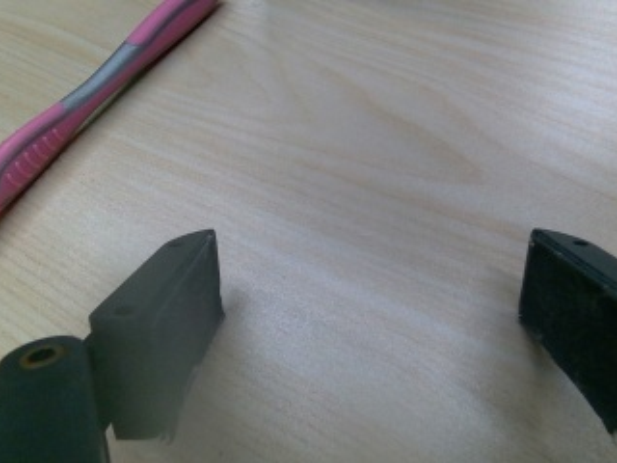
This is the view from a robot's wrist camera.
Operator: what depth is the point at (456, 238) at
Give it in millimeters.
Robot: Depth: 113 mm.
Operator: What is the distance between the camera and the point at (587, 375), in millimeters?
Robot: That's 70 mm.
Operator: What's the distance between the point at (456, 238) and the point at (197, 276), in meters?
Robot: Around 0.070 m.
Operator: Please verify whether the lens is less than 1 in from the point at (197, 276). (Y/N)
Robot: N
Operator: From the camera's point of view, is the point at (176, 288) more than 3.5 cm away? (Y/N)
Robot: Y
